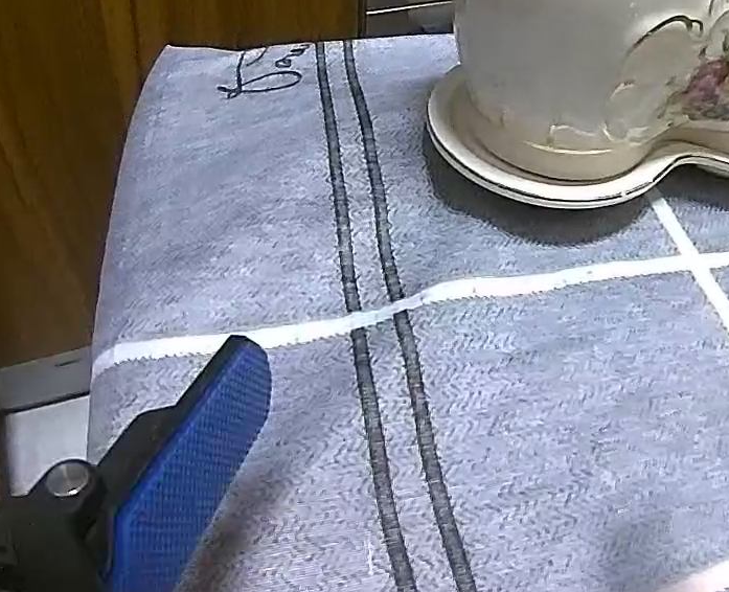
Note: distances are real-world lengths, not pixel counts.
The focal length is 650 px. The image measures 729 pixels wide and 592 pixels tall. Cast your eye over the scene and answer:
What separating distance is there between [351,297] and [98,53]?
36.9 cm

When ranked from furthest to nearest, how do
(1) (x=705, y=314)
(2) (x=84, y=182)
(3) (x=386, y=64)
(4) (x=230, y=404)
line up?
(2) (x=84, y=182) > (3) (x=386, y=64) > (1) (x=705, y=314) > (4) (x=230, y=404)

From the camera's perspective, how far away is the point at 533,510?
166 mm

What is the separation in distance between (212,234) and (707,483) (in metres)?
0.185

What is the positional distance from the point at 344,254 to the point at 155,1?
334 millimetres

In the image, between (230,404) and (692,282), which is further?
(692,282)

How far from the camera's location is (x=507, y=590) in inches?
6.00

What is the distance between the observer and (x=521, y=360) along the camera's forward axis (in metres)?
0.198

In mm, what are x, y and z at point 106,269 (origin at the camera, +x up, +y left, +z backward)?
(6, 99, -232)

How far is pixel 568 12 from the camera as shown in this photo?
16.4 cm

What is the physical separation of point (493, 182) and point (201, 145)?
12.8 centimetres

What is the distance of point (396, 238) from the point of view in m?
0.231

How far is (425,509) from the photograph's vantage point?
16.9 cm

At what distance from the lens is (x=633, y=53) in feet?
0.551

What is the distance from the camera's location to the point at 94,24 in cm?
43.6

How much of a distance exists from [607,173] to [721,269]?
5.9 cm

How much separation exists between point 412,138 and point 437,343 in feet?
0.330

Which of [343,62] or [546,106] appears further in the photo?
[343,62]

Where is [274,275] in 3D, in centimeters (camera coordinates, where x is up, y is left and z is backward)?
(0.6, 3.1, -22.2)

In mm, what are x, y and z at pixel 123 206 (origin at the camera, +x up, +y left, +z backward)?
(32, 99, -249)

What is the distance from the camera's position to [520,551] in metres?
0.159

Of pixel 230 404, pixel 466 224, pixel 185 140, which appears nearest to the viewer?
pixel 230 404

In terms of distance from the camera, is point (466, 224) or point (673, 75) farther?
point (466, 224)
